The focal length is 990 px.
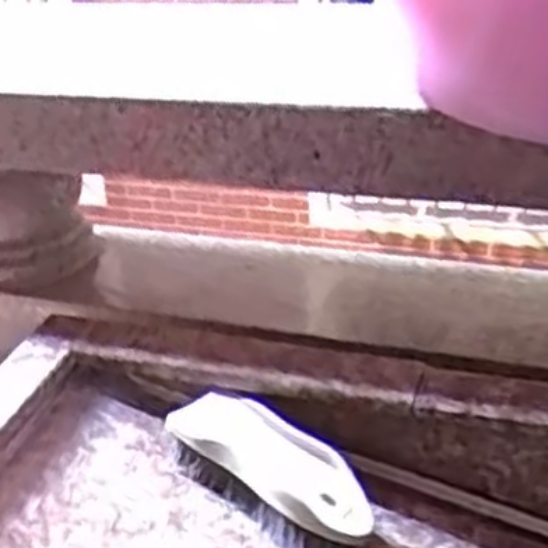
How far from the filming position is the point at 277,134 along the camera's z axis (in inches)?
23.06

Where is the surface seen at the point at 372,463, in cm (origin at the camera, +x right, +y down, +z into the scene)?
(6.4, 12.4, 64.5)

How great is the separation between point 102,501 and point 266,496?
10.2 centimetres

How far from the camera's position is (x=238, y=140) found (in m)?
0.592

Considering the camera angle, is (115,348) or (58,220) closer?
(115,348)

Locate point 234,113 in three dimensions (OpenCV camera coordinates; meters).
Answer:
(-0.024, -0.094, 0.584)

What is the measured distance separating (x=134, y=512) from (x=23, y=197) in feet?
0.925

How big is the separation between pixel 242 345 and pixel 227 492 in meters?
0.105

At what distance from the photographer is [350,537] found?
0.556 metres

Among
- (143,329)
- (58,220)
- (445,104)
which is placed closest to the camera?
(445,104)

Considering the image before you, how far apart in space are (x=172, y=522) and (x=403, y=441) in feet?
0.499

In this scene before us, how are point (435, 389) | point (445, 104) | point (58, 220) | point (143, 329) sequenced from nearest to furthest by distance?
point (445, 104), point (435, 389), point (143, 329), point (58, 220)

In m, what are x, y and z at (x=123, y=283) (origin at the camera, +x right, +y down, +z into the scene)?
(-0.133, 0.008, 0.867)

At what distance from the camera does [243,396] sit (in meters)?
0.631

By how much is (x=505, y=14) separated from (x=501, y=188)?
0.463 ft

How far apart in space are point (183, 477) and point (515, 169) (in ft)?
0.878

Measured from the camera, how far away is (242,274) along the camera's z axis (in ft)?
2.566

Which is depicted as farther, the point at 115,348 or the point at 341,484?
the point at 115,348

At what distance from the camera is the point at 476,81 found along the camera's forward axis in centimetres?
50.5

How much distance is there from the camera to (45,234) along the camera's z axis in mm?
760

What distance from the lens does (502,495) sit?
623 millimetres

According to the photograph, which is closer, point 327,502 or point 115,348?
point 327,502

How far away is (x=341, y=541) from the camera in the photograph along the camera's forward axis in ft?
1.822
